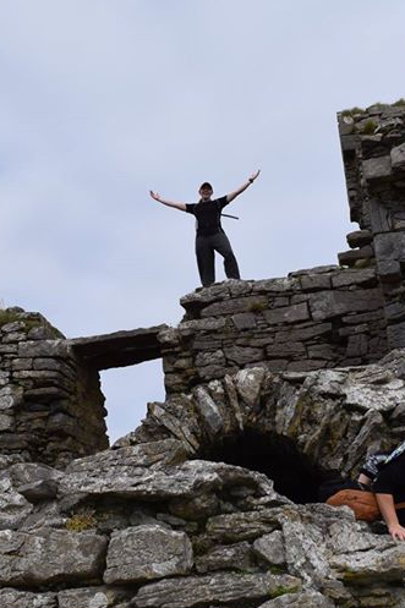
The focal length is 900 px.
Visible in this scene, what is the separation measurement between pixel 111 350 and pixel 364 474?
8.44m

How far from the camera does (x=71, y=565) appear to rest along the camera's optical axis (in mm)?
4501

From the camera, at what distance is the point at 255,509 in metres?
4.67

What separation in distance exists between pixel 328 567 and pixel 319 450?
101 inches

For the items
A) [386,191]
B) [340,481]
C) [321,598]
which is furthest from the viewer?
[386,191]

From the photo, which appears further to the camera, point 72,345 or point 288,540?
point 72,345

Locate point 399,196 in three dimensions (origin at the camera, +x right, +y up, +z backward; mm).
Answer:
(2251, 1229, -10396)

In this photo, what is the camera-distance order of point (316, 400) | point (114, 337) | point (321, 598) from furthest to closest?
point (114, 337)
point (316, 400)
point (321, 598)

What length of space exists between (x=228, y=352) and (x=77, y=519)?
6.99 meters

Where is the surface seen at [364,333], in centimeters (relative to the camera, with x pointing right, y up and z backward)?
(204, -37, -1146)

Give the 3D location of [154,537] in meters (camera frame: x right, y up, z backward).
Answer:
(-0.24, -1.17, -4.51)

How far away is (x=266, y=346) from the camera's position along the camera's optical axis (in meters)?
11.7

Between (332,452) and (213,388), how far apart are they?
4.39 feet

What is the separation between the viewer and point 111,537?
456cm

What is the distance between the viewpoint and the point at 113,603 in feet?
14.4

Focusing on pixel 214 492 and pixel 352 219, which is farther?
pixel 352 219

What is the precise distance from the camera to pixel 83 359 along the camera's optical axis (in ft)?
44.1

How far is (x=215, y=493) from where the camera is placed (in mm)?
4740

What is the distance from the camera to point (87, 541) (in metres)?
4.57

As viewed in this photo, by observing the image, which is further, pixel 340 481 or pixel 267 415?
pixel 267 415

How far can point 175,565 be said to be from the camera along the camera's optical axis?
442 centimetres

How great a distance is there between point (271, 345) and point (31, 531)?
7207 mm

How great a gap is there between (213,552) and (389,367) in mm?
3097
